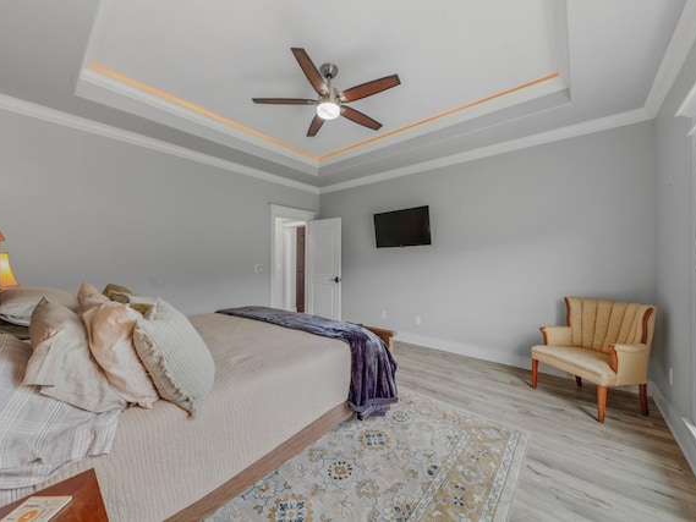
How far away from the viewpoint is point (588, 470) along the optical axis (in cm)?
173

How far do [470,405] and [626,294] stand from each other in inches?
71.4

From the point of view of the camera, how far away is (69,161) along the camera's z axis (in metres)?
2.64

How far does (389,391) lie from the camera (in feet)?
7.13

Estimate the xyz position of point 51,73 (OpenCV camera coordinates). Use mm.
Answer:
(-2170, -1370, 2071)

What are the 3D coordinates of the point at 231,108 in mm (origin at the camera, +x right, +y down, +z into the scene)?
(-1180, -1545, 2905)

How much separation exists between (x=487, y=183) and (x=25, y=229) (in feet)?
15.2

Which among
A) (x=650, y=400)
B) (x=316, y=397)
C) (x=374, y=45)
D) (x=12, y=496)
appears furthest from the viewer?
(x=650, y=400)

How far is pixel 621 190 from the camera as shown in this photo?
275 cm

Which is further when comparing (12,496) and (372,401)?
(372,401)

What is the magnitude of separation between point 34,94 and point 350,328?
126 inches

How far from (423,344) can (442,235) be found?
1.50 meters

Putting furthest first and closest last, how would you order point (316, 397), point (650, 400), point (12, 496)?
1. point (650, 400)
2. point (316, 397)
3. point (12, 496)

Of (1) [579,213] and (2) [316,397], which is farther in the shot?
(1) [579,213]

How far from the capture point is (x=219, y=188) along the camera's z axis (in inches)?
149

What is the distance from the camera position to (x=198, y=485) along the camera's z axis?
3.96ft

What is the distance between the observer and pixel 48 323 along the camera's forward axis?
105 cm

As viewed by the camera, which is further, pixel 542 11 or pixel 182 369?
pixel 542 11

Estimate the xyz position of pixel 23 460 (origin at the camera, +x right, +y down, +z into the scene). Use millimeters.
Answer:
(-960, 590, 835)

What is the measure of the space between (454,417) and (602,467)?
845 mm

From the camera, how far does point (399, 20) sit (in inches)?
73.4

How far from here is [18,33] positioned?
1.72 meters

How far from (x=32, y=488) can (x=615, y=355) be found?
3.24 metres
